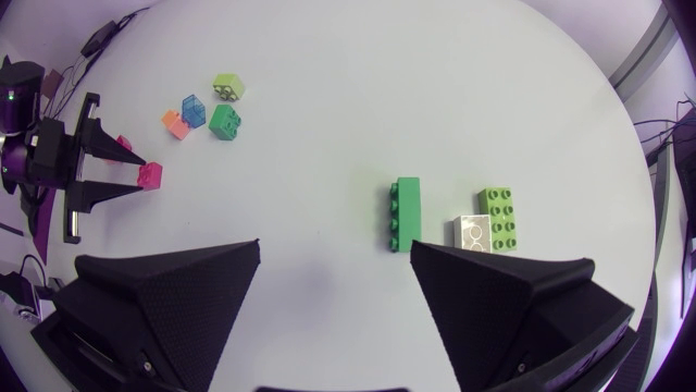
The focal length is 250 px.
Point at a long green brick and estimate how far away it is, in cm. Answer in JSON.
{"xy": [408, 212], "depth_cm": 19.5}
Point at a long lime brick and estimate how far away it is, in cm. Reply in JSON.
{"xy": [500, 213], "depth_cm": 19.6}
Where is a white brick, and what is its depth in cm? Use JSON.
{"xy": [473, 231], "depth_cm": 19.6}
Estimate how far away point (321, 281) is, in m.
0.214
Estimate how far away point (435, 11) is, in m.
0.321
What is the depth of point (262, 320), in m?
0.206
